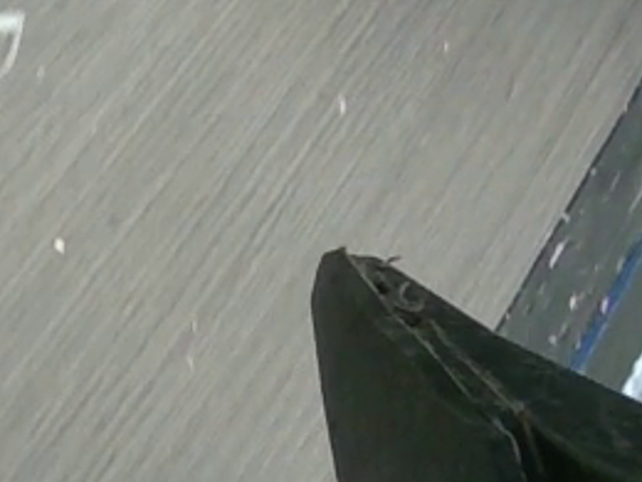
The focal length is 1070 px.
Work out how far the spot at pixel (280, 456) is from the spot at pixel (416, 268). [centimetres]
The actual distance between the spot at pixel (280, 456) and the spot at pixel (416, 268) is close to 7 cm.
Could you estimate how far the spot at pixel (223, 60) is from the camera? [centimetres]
The range from the camera to the spot at pixel (223, 60) is 24 cm.
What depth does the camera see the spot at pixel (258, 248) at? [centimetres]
The spot at pixel (258, 248) appears at a camera distance of 27 cm.
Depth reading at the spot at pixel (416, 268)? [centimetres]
The spot at pixel (416, 268) appears at a camera distance of 33 cm.
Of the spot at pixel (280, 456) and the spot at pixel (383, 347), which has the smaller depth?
Out of the spot at pixel (280, 456) and the spot at pixel (383, 347), closest to the camera is the spot at pixel (383, 347).
